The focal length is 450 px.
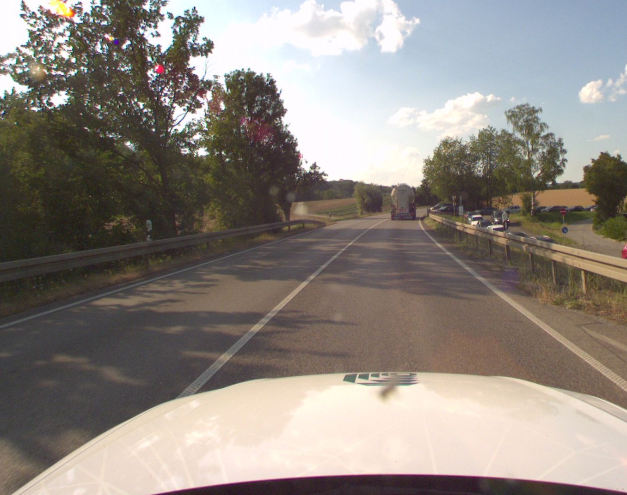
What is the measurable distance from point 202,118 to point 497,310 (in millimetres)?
23428

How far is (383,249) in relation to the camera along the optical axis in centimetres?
1551

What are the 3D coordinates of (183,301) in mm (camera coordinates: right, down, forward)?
(-2097, 859, 7969)

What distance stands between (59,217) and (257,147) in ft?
47.8

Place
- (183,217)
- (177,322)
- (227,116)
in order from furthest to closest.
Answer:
(227,116), (183,217), (177,322)

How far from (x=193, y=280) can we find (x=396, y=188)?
37.5 metres

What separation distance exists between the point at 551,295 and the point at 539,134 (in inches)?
2187

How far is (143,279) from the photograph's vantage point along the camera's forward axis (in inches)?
427

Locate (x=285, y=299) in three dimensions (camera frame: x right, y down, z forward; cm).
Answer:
(-40, 83, 755)

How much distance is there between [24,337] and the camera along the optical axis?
20.4ft

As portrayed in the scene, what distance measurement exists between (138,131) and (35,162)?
5.48 metres

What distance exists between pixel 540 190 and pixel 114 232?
5512 cm

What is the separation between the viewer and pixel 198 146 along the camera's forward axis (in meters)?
26.2

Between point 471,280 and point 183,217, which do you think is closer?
point 471,280

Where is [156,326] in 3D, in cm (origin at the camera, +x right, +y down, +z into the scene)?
(-201, 100, 637)

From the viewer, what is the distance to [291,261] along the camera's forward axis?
1301cm

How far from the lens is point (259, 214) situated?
29.4m

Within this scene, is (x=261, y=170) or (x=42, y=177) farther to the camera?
(x=261, y=170)

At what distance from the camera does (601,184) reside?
50556 mm

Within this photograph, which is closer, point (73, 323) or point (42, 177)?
point (73, 323)

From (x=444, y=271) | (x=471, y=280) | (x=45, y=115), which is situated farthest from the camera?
(x=45, y=115)

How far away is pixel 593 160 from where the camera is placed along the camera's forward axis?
5639cm

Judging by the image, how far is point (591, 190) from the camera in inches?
2026
